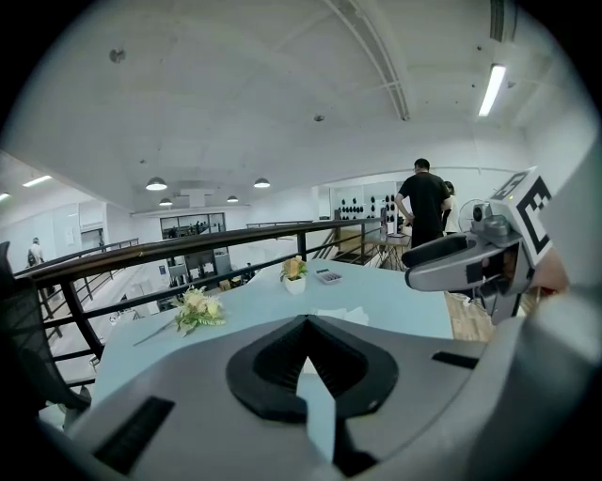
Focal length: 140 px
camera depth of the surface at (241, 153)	12.3 feet.
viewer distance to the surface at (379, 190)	14.2 feet.
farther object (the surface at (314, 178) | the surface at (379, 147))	The surface at (314, 178).
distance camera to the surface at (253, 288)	2.0 feet.
